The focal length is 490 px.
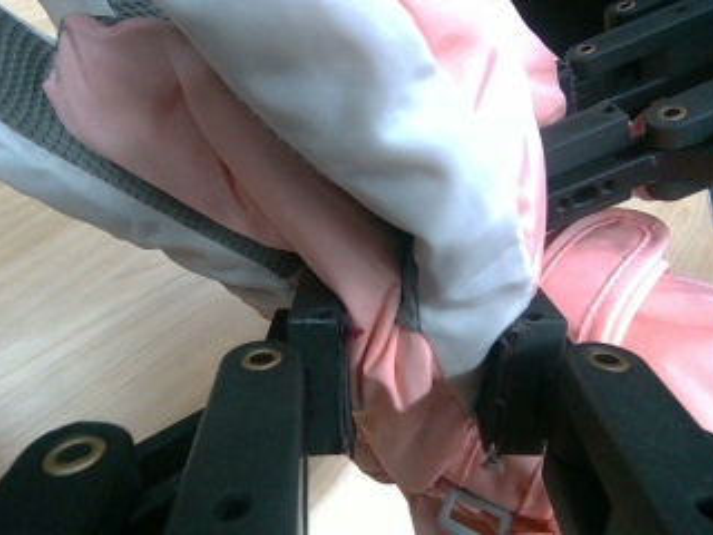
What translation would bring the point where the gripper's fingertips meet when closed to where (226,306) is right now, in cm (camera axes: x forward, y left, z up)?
(13.9, 7.8, -1.3)

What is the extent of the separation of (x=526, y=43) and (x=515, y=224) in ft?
0.21

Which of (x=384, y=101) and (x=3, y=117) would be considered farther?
(x=3, y=117)

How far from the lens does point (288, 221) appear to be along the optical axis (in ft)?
0.26

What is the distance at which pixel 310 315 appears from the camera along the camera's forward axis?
0.08 metres

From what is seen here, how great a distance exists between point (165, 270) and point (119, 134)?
0.18m

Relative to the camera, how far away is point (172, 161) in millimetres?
81

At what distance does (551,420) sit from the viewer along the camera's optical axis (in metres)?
0.08

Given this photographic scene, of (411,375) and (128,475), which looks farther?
(411,375)

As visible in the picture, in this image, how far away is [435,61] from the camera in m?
0.07

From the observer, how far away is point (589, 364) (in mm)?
70

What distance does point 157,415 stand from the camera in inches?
8.72

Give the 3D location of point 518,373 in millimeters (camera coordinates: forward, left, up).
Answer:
(77, -26, -17)

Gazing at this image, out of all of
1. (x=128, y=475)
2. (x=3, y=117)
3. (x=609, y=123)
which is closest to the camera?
(x=128, y=475)

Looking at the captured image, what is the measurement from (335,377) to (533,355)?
0.105 ft

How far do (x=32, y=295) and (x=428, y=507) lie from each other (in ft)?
0.70

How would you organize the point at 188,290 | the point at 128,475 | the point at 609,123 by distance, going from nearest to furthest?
the point at 128,475 → the point at 609,123 → the point at 188,290

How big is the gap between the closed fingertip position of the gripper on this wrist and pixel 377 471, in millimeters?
41

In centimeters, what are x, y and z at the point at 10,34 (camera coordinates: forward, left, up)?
(8.1, 5.8, 3.9)

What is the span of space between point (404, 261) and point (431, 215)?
0.050ft

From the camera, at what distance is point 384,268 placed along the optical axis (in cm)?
8.0

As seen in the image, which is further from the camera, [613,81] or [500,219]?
[613,81]

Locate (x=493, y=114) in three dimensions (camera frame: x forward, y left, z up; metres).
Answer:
(0.069, -0.020, 0.022)

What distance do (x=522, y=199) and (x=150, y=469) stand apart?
0.221ft

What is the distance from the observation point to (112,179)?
8.7 centimetres

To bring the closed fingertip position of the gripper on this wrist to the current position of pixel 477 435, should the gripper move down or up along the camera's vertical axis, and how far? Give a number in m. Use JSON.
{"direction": "down", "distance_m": 0.023}

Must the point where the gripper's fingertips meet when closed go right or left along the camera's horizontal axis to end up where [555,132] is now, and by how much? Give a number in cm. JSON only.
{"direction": "right", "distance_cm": 3.4}
